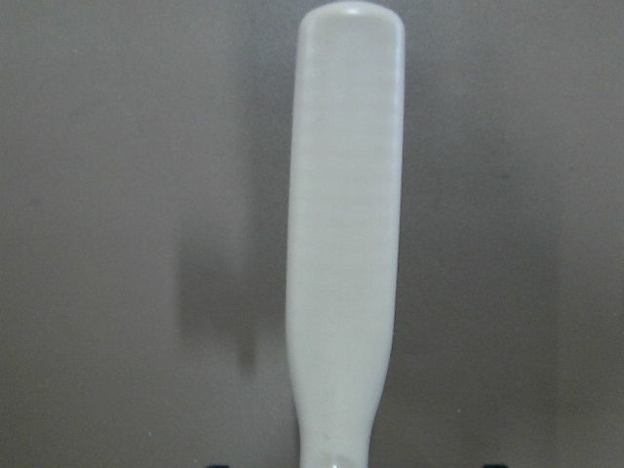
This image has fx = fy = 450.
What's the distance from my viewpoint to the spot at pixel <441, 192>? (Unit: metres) Somewhere near 0.212 m.
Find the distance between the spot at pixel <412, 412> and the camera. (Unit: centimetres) The spot at pixel <412, 412> sits about 21.1 cm away.
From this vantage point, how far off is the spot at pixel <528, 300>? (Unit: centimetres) Close to 20.9 cm.
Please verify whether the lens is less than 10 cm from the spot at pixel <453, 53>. no
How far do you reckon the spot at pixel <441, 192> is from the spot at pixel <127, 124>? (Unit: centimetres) 15.6 cm
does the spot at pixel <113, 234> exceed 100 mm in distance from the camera yes
